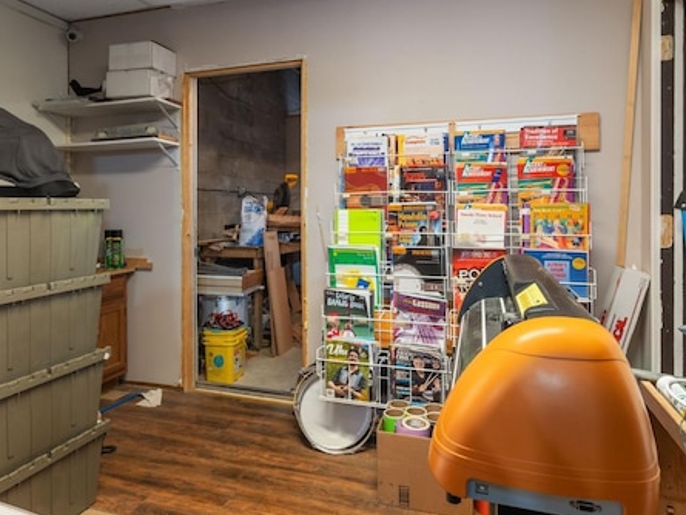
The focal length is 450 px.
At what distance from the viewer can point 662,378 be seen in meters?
1.01

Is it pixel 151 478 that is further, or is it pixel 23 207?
pixel 151 478

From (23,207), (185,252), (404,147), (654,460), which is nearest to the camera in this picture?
(654,460)

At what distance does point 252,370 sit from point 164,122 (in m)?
1.94

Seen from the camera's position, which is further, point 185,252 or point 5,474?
point 185,252

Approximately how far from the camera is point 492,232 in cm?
234

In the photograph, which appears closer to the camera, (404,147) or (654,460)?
(654,460)

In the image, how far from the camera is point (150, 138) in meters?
2.80

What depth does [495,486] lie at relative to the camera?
50 cm

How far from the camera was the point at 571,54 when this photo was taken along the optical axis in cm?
233

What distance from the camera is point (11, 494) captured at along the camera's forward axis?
160 centimetres

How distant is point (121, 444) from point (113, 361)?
84cm

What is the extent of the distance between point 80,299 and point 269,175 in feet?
11.1

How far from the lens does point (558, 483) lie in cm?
47

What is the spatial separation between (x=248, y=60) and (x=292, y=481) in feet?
7.98

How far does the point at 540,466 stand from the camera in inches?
18.8

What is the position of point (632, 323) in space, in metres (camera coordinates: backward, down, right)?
(-2.14, 0.29, 1.32)

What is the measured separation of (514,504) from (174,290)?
2.93 metres

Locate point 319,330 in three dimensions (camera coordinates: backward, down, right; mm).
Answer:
(-2853, 450, -150)

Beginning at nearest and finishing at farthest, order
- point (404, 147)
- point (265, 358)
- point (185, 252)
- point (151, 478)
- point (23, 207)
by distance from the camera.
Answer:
1. point (23, 207)
2. point (151, 478)
3. point (404, 147)
4. point (185, 252)
5. point (265, 358)

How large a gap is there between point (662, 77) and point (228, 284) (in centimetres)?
282

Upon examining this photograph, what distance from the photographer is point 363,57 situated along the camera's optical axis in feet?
8.63

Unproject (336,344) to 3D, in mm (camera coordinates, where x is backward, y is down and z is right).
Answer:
(-2363, 443, -37)
